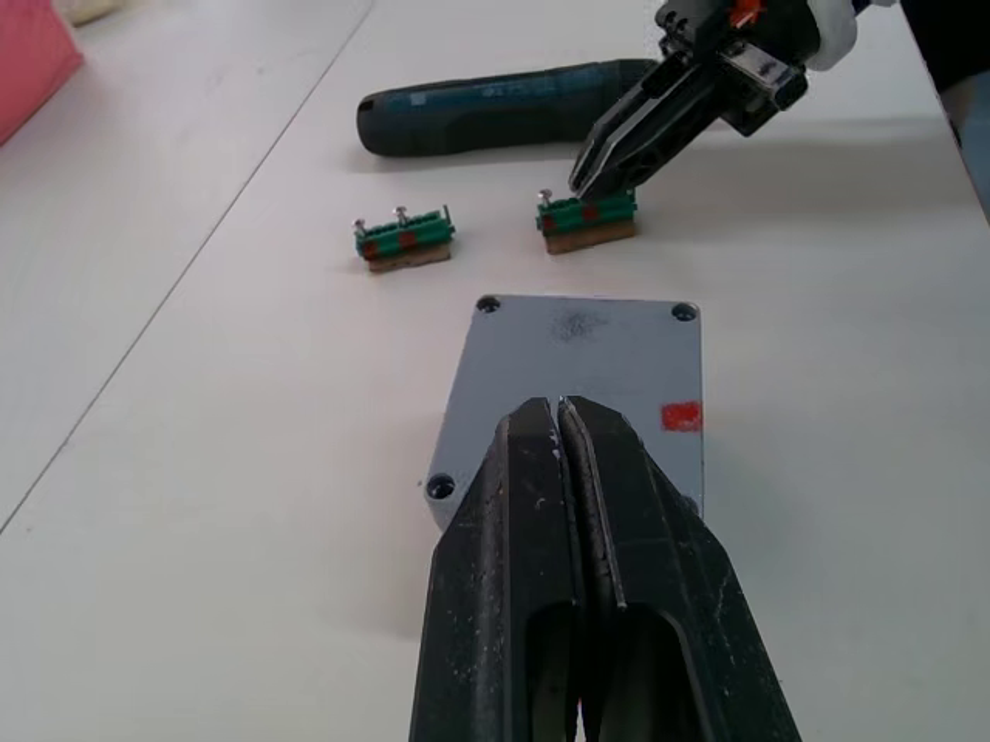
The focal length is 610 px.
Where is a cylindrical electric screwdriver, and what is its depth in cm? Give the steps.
Position in the image: (495, 105)
Edge pixels: (504, 75), (513, 145)
Span in pixels = sqrt((513 - 504)^2 + (145 - 75)^2) = 71 px
Physical span: about 3.7 cm
Depth = focal length * physical span / span in pixels = 610 * 3.7 / 71 = 31.8 cm
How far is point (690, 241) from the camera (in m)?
0.28
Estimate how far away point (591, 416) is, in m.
0.08
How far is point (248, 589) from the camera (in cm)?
21.0
